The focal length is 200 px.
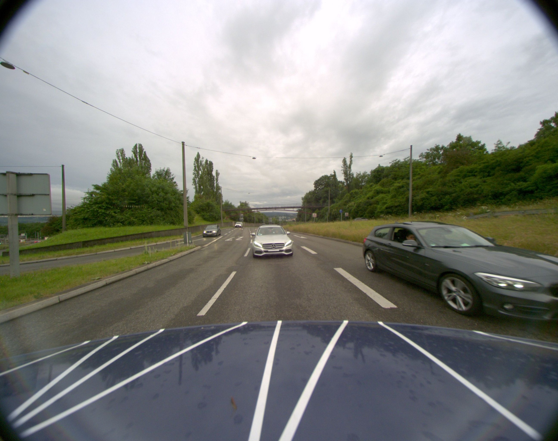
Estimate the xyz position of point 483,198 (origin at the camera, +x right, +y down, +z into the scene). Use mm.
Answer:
(21871, -2602, 21085)

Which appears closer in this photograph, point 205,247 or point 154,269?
point 154,269

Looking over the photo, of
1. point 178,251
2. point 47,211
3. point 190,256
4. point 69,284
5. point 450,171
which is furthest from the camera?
point 450,171

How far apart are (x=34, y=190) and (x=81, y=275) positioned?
371 centimetres

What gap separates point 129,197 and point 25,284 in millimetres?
23975

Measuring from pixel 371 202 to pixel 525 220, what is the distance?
126 feet

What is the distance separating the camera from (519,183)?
1876 cm

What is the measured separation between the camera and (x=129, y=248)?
1626cm

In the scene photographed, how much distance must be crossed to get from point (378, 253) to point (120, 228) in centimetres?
2511

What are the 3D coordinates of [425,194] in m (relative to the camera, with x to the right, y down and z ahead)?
(19.91, -3.88, 26.83)

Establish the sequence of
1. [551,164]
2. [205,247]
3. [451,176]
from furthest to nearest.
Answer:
[451,176] > [551,164] > [205,247]

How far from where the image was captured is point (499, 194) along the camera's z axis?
20049 millimetres

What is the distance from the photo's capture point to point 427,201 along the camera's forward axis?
87.7 ft

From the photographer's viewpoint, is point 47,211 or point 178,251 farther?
point 178,251

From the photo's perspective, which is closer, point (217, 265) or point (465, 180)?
point (217, 265)

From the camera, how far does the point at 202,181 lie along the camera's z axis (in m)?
67.8

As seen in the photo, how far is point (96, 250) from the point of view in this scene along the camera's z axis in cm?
1529

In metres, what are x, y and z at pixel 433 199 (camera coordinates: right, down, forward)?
(20.32, -3.11, 25.91)

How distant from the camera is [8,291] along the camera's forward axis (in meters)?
4.99

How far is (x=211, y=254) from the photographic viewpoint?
35.8ft

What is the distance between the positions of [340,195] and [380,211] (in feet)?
118

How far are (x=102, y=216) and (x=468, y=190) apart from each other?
4338 cm

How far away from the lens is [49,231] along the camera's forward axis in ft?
107
